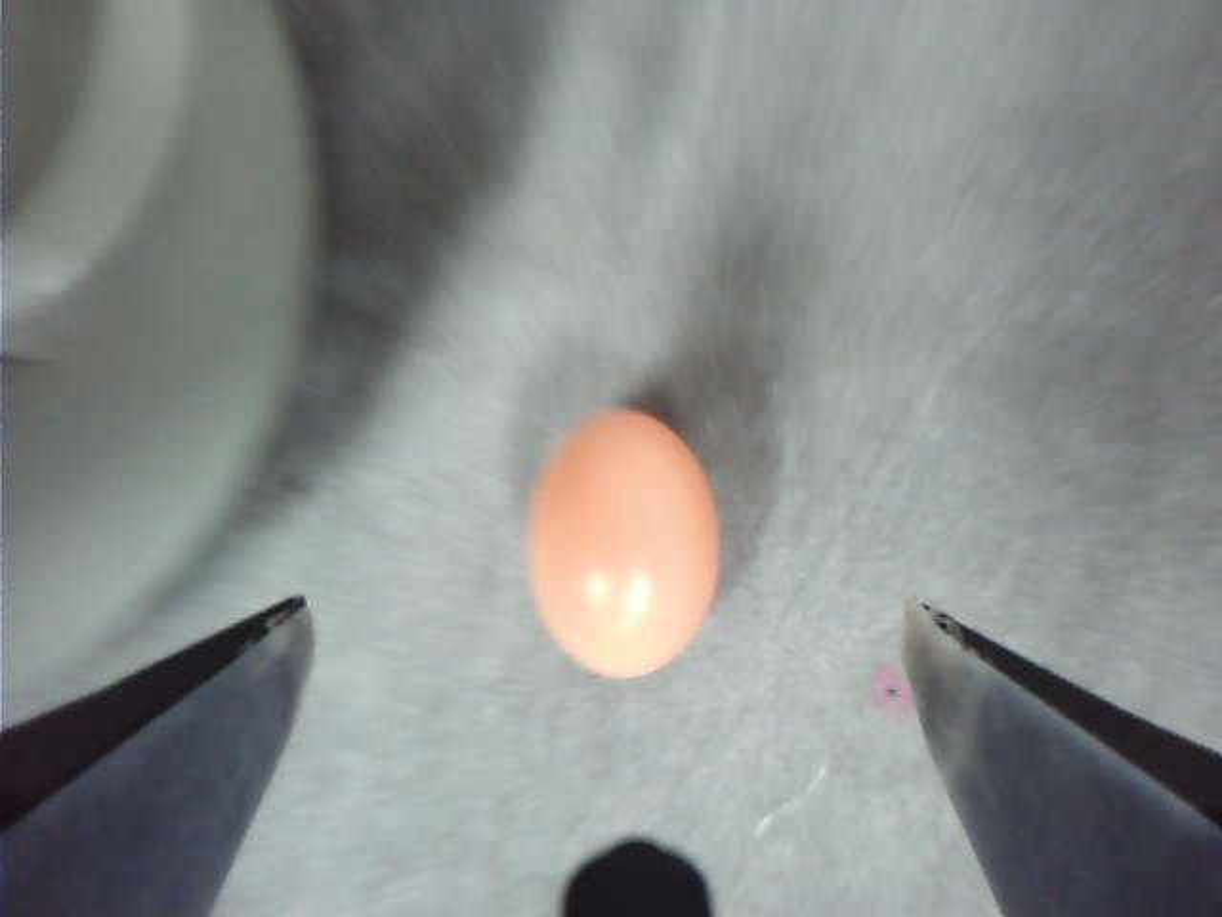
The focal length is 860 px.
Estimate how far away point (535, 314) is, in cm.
22.4
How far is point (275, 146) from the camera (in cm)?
18.7
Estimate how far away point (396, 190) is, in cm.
23.1
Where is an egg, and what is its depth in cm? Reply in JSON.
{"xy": [621, 539], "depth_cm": 18.1}
